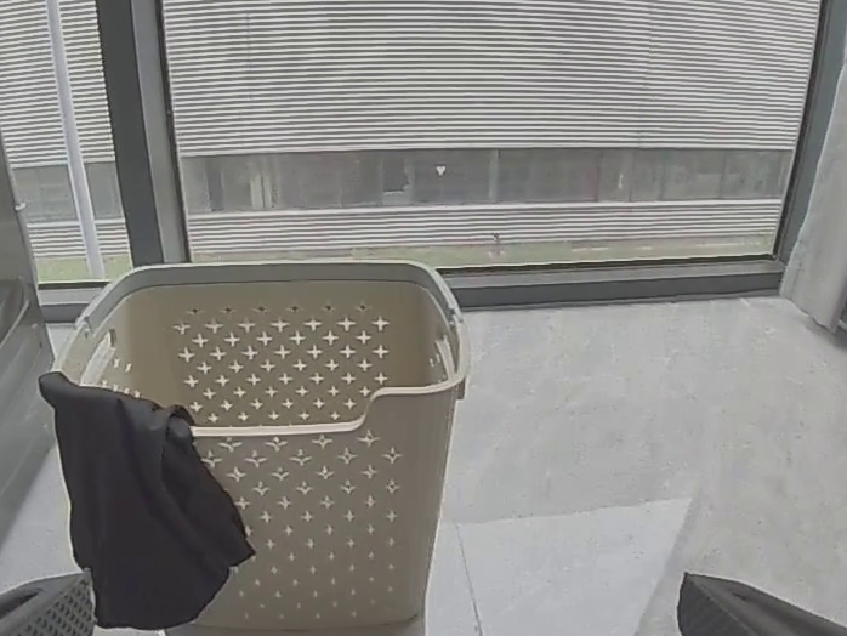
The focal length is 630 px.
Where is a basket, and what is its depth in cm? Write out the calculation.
Pixel: (314, 379)
Opposite edges: (263, 265), (263, 628)
Apparent span = 628 - 265 = 363 px
Actual span ≈ 41.7 cm
Distance from the camera = focal length · actual span / apparent span = 630 · 41.7 / 363 = 72.4 cm
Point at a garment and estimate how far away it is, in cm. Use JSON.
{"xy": [153, 521], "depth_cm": 49.4}
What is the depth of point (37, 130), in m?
1.151
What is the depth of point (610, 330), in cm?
125.4
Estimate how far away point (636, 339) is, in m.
1.218
